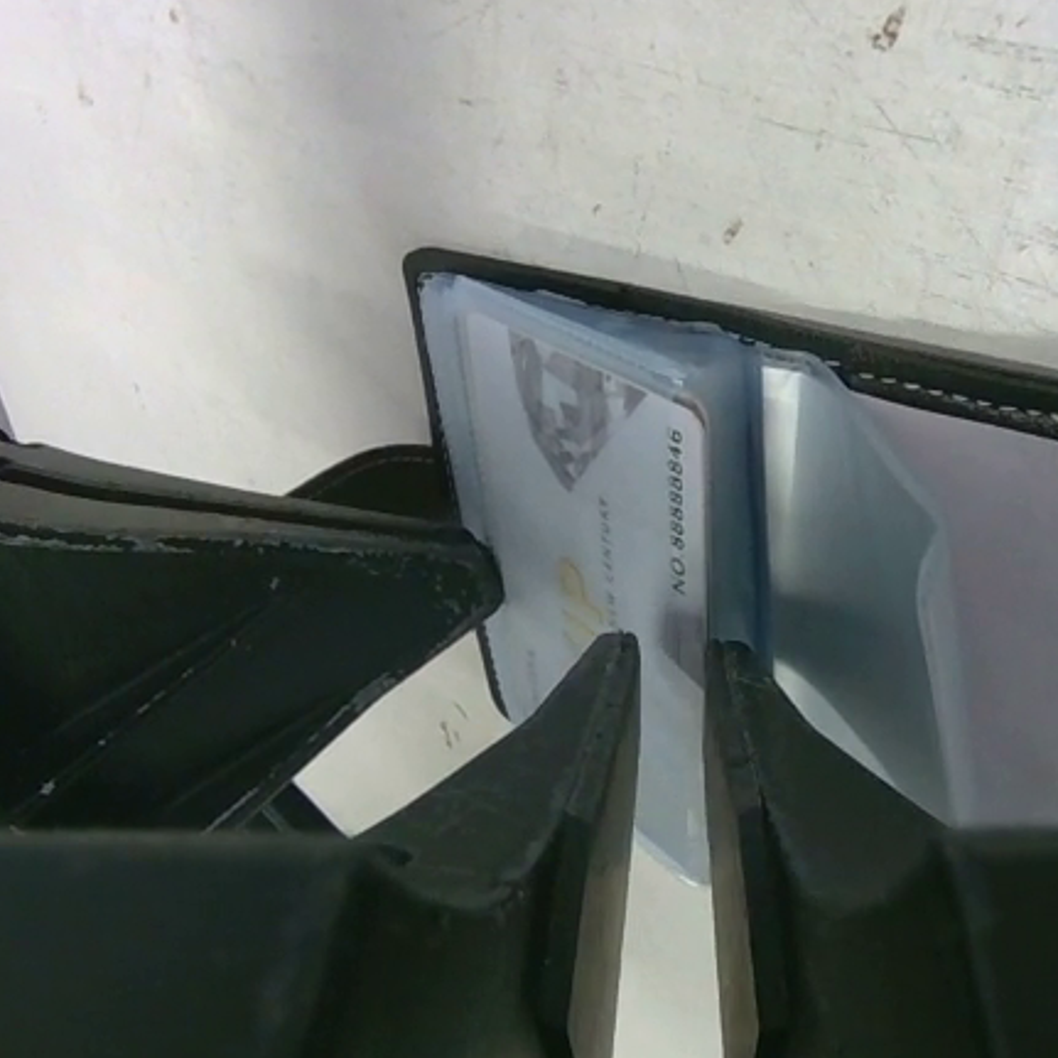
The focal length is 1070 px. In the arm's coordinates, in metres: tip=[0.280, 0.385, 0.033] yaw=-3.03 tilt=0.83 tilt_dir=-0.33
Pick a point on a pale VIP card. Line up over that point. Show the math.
Pale VIP card: pixel (585, 440)
Spot straight below the gripper: (734, 613)
Error right in the image ≈ -0.027 m
Error up in the image ≈ 0.020 m
Image right, in the arm's axes = (cos(yaw), sin(yaw)) = (cos(-3.03), sin(-3.03)) = (-0.994, -0.111)
Image up, in the arm's axes = (-sin(yaw), cos(yaw)) = (0.111, -0.994)
Move = error right * image right + error up * image up = -0.027 * (-0.994, -0.111) + 0.020 * (0.111, -0.994) = (0.029, -0.017) m
New position = tip + move = (0.280, 0.385) + (0.029, -0.017) = (0.309, 0.368) m
Length of the move = sqrt(0.029^2 + (-0.017)^2) = 0.034 m
Lined up before the move (within 0.02 m)? 0.034 >= 0.02, so no
